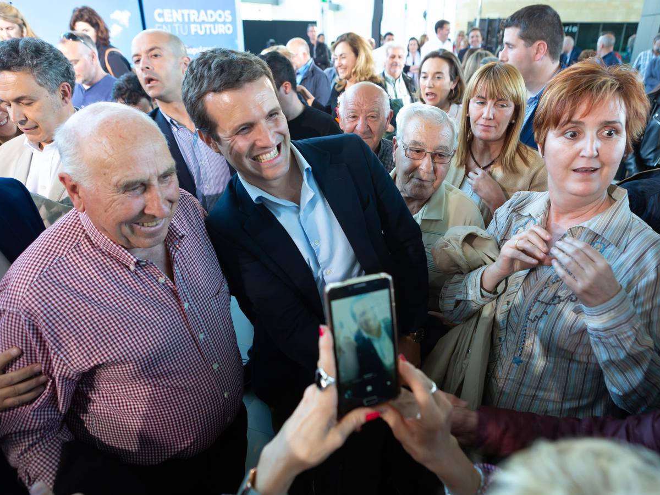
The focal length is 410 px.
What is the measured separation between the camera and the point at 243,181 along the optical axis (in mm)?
1731

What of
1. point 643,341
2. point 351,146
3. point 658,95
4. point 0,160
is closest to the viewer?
point 643,341

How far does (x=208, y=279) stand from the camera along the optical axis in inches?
64.9

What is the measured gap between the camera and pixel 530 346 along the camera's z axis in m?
1.53

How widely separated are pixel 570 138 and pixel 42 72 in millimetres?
2678

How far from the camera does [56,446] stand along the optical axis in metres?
1.37

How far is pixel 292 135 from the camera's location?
3754 mm

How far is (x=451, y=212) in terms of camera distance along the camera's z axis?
2.16 meters

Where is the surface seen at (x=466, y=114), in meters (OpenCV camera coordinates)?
(0.94, -0.92, 2.81)

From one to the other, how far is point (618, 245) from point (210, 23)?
5309mm

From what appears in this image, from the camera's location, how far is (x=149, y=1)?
494cm

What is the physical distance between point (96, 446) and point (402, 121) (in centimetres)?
208

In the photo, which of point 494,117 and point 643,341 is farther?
point 494,117

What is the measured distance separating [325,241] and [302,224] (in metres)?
0.12

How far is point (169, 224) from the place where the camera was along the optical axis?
5.27ft

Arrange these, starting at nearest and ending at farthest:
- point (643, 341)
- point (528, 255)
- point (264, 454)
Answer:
point (264, 454)
point (643, 341)
point (528, 255)

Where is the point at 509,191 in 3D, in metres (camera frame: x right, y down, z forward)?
(1.12, -0.35, 2.54)

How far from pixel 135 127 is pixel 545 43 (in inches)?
147

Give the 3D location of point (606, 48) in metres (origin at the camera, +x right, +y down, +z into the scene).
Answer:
(6.26, -4.50, 9.14)

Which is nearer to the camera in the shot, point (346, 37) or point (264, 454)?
point (264, 454)

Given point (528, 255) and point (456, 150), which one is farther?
point (456, 150)

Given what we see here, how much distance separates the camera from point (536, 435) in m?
1.28

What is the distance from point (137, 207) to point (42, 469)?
0.88m
